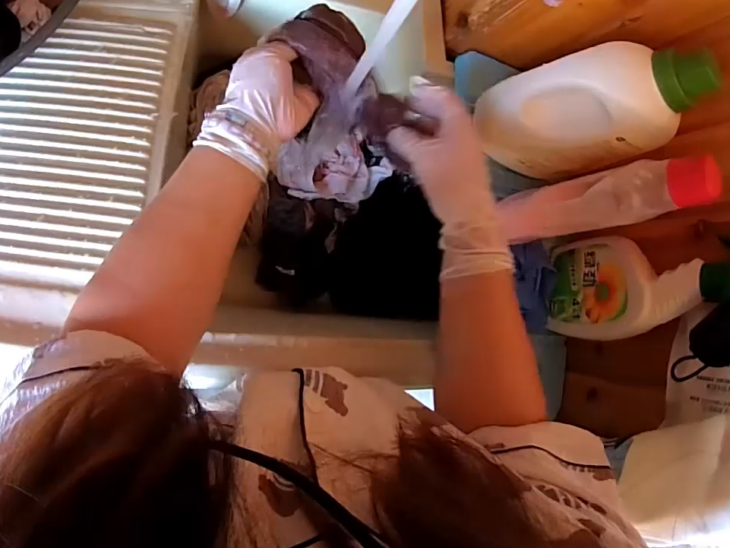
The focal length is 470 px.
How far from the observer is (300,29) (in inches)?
13.97

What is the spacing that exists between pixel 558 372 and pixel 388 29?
1.476 ft

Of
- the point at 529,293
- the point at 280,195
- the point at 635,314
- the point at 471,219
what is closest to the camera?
the point at 471,219

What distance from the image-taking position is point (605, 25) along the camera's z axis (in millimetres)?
414

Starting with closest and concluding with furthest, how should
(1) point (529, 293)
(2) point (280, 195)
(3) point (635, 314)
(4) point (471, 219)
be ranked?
(4) point (471, 219) < (3) point (635, 314) < (1) point (529, 293) < (2) point (280, 195)

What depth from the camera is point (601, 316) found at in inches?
18.26

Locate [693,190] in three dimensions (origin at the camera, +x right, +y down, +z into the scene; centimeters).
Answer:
(28.0, -6.3, 31.8)

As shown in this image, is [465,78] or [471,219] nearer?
[471,219]

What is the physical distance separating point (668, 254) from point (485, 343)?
26.7 cm

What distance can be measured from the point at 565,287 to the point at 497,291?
0.626 ft

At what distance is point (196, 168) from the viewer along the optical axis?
0.33 m

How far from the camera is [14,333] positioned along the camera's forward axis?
1.166 feet

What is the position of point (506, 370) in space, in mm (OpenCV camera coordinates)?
(115, 79, 363)

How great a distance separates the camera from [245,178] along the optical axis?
34.7 cm

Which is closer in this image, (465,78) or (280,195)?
(465,78)

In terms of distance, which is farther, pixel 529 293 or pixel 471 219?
pixel 529 293

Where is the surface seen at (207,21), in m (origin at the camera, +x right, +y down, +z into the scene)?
(-0.203, -0.334, 0.528)

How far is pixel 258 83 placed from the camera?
13.38 inches

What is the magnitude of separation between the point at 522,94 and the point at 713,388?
33.4 cm

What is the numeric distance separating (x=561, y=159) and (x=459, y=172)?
0.16 metres

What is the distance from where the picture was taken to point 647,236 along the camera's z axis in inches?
18.43

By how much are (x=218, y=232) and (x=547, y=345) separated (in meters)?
0.41

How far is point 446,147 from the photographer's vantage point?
1.269 ft
